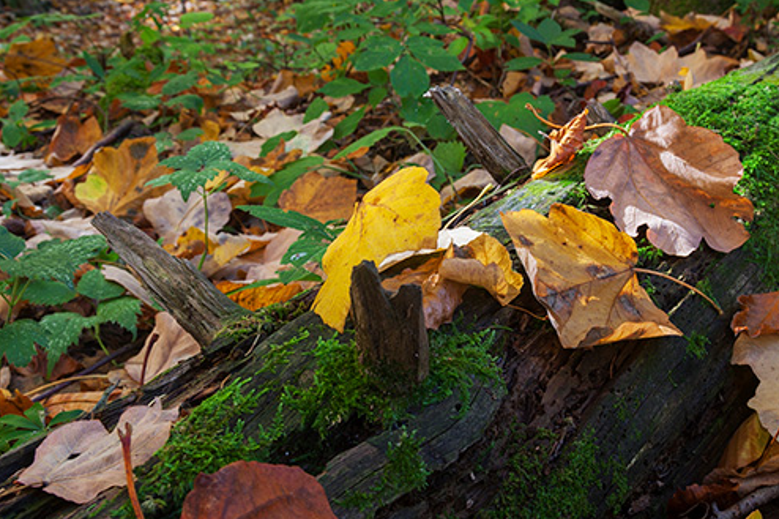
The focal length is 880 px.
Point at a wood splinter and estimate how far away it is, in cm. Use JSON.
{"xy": [388, 327], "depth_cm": 44.7}
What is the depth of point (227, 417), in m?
0.46
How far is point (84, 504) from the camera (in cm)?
41.2
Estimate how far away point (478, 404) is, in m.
0.47
